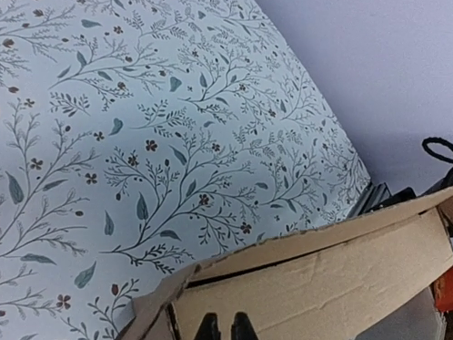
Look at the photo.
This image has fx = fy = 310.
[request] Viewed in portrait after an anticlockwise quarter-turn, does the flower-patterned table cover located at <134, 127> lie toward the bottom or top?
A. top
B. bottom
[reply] B
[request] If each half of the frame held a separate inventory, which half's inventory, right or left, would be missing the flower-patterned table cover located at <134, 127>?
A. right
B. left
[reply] A
